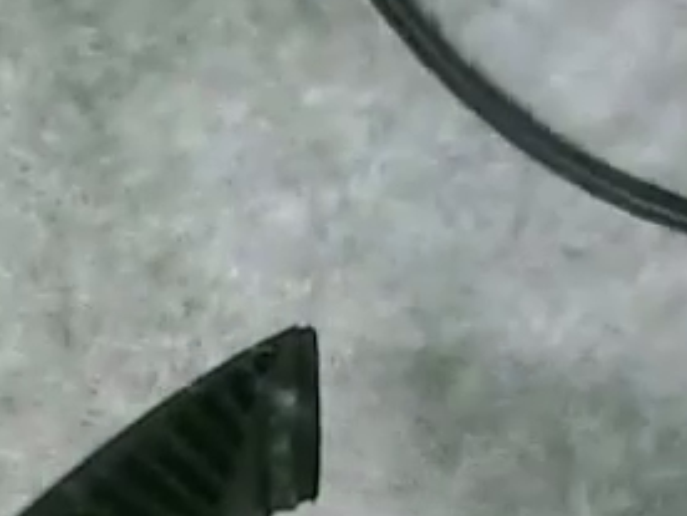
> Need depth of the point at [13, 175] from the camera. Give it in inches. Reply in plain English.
I'd estimate 5.8 inches.
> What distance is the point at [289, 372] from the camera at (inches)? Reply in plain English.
It's 4.6 inches away.
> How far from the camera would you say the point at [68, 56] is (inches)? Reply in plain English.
It's about 5.5 inches away.
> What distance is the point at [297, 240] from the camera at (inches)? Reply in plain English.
I'd estimate 6.0 inches.
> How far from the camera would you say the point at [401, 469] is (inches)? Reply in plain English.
Somewhere near 6.8 inches.
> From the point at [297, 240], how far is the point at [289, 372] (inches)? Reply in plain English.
Straight line: 1.5 inches.
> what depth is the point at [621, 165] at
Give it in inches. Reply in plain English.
Its depth is about 5.7 inches.
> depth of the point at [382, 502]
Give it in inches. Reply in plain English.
It's roughly 6.9 inches from the lens.
